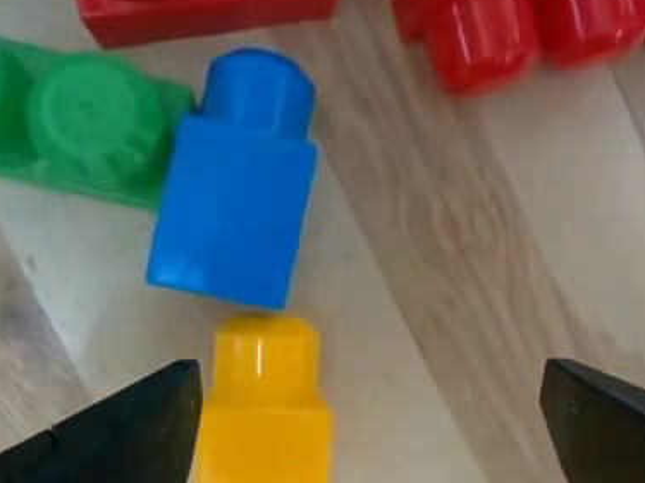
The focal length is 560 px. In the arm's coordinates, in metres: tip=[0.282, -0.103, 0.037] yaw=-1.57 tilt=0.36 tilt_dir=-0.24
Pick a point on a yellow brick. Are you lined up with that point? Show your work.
Yellow brick: at (264, 439)
Where the gripper would land: (351, 356)
Gap right in the picture ≈ -0.024 m
Gap up in the picture ≈ -0.015 m
Picture right, in the arm's axes = (cos(yaw), sin(yaw)) = (cos(-1.57), sin(-1.57)) = (0.001, -1.000)
Picture up, in the arm's axes = (-sin(yaw), cos(yaw)) = (1.000, 0.001)
Move = gap right × picture right + gap up × picture up = -0.024 × (0.001, -1.000) + (-0.015) × (1.000, 0.001) = (-0.015, 0.024) m
New position = tip + move = (0.282, -0.103) + (-0.015, 0.024) = (0.267, -0.079) m
Length of the move = √((-0.015)² + 0.024²) = 0.028 m
Lined up (within 0.02 m)? 0.028 ≥ 0.02, so no
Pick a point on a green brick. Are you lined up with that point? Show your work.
Green brick: at (18, 102)
Where the gripper would land: (351, 356)
Gap right in the picture ≈ -0.075 m
Gap up in the picture ≈ 0.058 m
Picture right, in the arm's axes = (cos(yaw), sin(yaw)) = (cos(-1.57), sin(-1.57)) = (0.001, -1.000)
Picture up, in the arm's axes = (-sin(yaw), cos(yaw)) = (1.000, 0.001)
Move = gap right × picture right + gap up × picture up = -0.075 × (0.001, -1.000) + 0.058 × (1.000, 0.001) = (0.058, 0.075) m
New position = tip + move = (0.282, -0.103) + (0.058, 0.075) = (0.340, -0.028) m
Length of the move = √(0.058² + 0.075²) = 0.095 m
Lined up (within 0.02 m)? 0.095 ≥ 0.02, so no
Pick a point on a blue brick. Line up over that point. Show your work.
Blue brick: at (234, 179)
Where the gripper would land: (351, 356)
Gap right in the picture ≈ -0.030 m
Gap up in the picture ≈ 0.043 m
Picture right, in the arm's axes = (cos(yaw), sin(yaw)) = (cos(-1.57), sin(-1.57)) = (0.001, -1.000)
Picture up, in the arm's axes = (-sin(yaw), cos(yaw)) = (1.000, 0.001)
Move = gap right × picture right + gap up × picture up = -0.030 × (0.001, -1.000) + 0.043 × (1.000, 0.001) = (0.043, 0.030) m
New position = tip + move = (0.282, -0.103) + (0.043, 0.030) = (0.325, -0.073) m
Length of the move = √(0.043² + 0.030²) = 0.052 m
Lined up already (within 0.02 m)? 0.052 ≥ 0.02, so no
